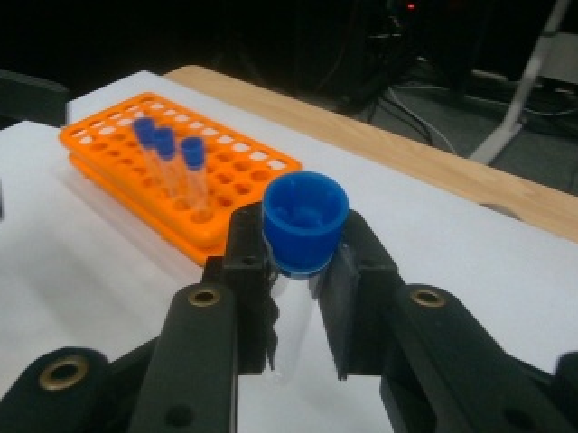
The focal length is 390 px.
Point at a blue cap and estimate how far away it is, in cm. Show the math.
Location: (306, 217)
Edge pixels: (306, 172), (306, 276)
Size in pixels = 276 - 172 = 104 px
True size ≈ 2.3 cm
Depth = focal length * true size / size in pixels = 390 * 2.3 / 104 = 8.6 cm
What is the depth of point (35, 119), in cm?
23.2
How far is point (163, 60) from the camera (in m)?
1.459
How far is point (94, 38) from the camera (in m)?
1.169
